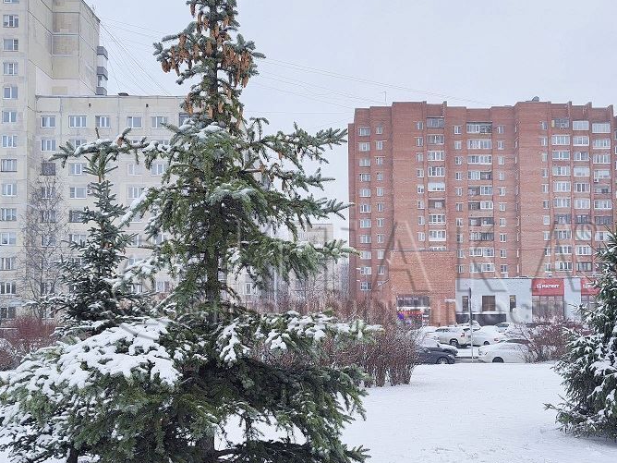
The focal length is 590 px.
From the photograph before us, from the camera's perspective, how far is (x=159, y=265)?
13.5ft

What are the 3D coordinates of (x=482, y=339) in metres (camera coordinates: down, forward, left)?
(6.02, 32.22, -9.70)

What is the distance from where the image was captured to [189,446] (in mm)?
3935

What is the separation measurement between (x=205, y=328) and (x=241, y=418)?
2.23 ft

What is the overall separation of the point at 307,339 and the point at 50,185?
54.9 meters

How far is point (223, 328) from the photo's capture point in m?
4.07

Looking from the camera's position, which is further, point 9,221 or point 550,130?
point 550,130

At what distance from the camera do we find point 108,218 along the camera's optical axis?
288 inches

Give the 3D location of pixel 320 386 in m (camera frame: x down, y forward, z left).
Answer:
(1.08, 4.12, -0.09)

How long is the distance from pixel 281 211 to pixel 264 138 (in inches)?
22.0

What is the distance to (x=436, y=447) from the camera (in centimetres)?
857

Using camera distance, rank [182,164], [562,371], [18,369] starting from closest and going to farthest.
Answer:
[18,369]
[182,164]
[562,371]

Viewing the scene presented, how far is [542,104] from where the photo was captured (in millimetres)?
68703

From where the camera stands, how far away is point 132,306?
22.4 feet

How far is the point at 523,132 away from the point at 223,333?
2763 inches

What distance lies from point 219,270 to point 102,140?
119 cm

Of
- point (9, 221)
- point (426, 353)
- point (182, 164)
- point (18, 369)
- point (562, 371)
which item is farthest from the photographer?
point (9, 221)

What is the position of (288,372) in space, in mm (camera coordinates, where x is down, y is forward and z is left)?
(994, 4180, 136)

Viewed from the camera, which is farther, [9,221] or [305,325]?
[9,221]

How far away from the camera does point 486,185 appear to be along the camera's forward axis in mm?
70051

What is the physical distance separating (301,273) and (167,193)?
41.9 inches

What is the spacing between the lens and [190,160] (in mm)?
4189
